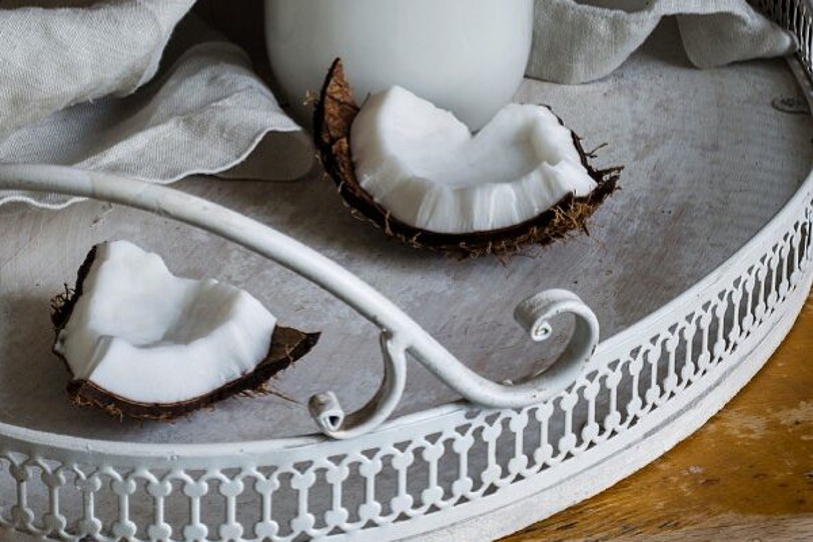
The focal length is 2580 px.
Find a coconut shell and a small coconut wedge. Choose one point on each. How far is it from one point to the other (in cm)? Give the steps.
Coconut shell: at (453, 245), depth ≈ 73.3 cm
Small coconut wedge: at (457, 171), depth ≈ 75.0 cm
Offset in the image plane ≈ 2.0 cm
Depth offset = 75.0 - 73.3 = 1.7 cm
Straight-line distance = √(offset in the image plane² + depth offset²) = √(2.0² + 1.7²) = 2.6 cm
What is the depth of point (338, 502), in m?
0.657
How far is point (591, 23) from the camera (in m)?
0.833
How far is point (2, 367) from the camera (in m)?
0.706
